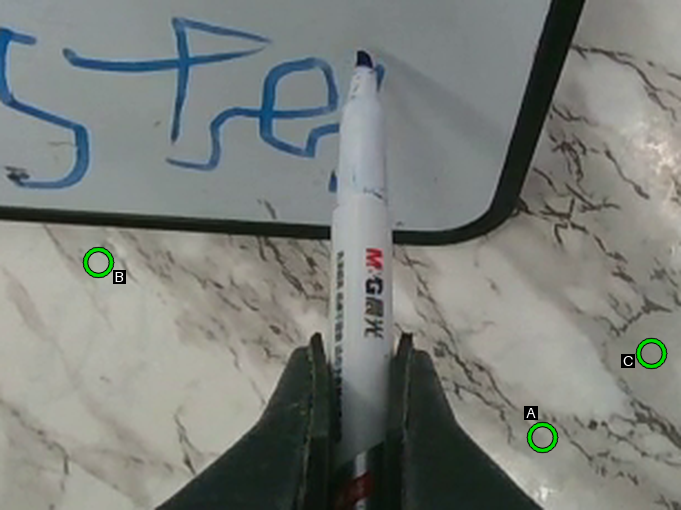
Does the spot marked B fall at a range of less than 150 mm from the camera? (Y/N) N
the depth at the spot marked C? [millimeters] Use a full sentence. From the viewpoint of this photo, the spot marked C is 218 mm away.
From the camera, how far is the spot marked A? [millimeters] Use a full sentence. The camera sees the spot marked A at a depth of 229 mm.
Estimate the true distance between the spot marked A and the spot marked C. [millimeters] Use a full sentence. Measured point to point, the spot marked A and the spot marked C are 37 mm apart.
